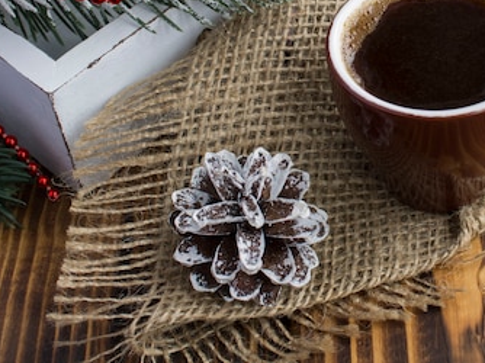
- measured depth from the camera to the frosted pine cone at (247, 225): 16.7 inches
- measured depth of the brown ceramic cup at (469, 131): 16.4 inches
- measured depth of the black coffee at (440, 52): 17.2 inches
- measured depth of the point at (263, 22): 19.2 inches
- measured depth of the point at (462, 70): 17.0 inches
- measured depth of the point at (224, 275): 16.6 inches
